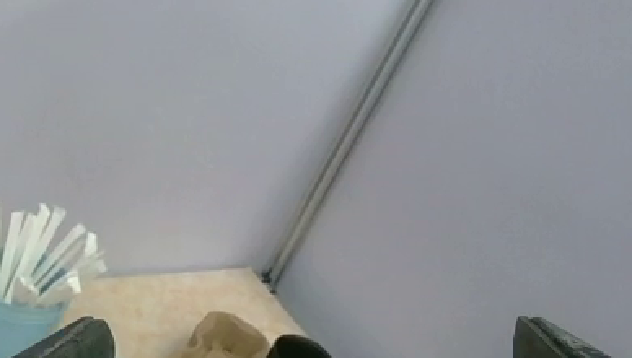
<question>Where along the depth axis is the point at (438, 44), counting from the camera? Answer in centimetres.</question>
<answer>110.9 cm.</answer>
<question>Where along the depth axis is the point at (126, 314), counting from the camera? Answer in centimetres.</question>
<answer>101.6 cm.</answer>
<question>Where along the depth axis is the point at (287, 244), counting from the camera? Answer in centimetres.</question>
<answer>130.7 cm.</answer>
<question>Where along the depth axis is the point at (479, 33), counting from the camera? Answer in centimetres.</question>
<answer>106.1 cm.</answer>
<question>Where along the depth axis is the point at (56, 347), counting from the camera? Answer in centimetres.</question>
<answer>11.9 cm.</answer>
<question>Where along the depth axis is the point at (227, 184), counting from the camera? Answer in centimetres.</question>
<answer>113.1 cm.</answer>
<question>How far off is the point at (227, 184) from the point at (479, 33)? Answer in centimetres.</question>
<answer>44.9 cm.</answer>
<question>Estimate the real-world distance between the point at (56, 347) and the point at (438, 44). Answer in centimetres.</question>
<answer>104.4 cm.</answer>
